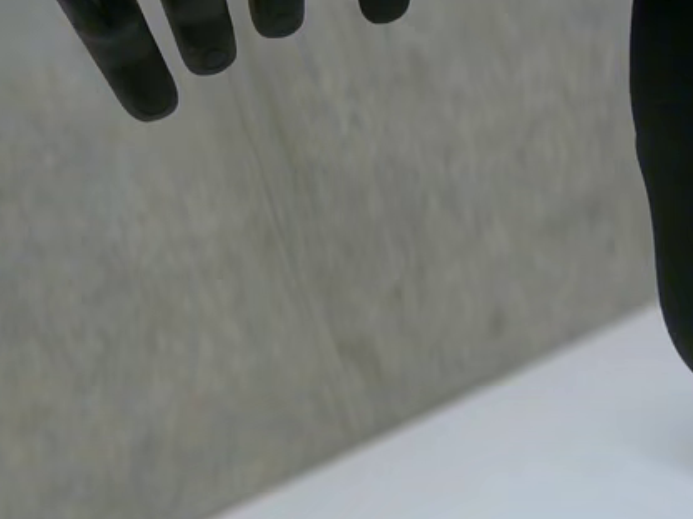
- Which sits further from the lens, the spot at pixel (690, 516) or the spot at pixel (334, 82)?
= spot at pixel (334, 82)
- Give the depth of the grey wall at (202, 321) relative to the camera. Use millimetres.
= 690
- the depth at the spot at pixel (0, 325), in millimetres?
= 632
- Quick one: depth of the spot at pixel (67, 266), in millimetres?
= 648
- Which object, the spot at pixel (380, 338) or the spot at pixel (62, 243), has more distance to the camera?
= spot at pixel (380, 338)
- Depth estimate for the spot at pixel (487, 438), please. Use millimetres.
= 676
